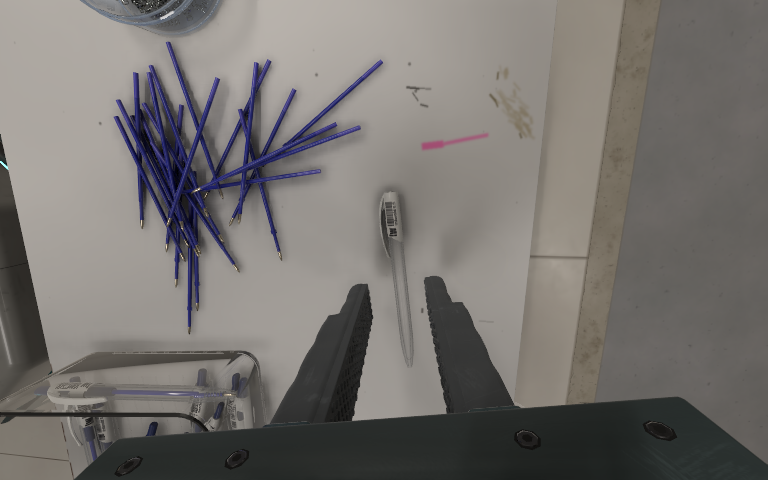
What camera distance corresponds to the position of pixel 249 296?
0.25 meters

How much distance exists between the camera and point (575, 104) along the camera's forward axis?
57.9 centimetres

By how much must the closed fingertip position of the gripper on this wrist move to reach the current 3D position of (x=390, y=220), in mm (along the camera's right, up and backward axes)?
(-5, 51, -19)

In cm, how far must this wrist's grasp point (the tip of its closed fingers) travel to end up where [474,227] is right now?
7.8

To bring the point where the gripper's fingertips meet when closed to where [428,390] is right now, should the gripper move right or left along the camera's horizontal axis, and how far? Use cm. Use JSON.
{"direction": "right", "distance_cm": 2.7}

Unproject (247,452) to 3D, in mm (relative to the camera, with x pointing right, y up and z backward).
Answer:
(-29, -45, -67)

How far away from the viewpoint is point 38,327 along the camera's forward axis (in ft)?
1.54

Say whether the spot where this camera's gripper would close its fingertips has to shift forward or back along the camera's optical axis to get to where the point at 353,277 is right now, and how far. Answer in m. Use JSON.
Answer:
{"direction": "forward", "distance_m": 0.040}

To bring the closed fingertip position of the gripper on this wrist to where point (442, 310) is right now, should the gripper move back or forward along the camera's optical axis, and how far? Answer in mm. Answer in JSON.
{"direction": "back", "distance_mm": 58}

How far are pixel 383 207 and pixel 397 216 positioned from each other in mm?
12

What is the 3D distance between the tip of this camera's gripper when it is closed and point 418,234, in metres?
0.05

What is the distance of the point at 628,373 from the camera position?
2.225 ft

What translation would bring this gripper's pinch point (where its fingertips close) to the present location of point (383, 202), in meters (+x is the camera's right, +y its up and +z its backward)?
(-0.009, 0.064, -0.022)

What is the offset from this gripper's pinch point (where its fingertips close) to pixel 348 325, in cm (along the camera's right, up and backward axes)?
(-2.5, -0.2, 5.8)

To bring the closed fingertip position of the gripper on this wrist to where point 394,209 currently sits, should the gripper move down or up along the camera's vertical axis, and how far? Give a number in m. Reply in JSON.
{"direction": "up", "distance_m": 0.058}

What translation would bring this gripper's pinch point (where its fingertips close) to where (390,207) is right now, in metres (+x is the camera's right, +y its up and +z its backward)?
(-0.005, 0.060, -0.017)

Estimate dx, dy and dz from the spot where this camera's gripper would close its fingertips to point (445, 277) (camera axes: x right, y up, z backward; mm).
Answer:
(37, 9, -37)

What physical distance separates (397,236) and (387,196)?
29mm

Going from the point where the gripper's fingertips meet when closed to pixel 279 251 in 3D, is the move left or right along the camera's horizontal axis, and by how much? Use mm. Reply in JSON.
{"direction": "left", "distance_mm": 88}
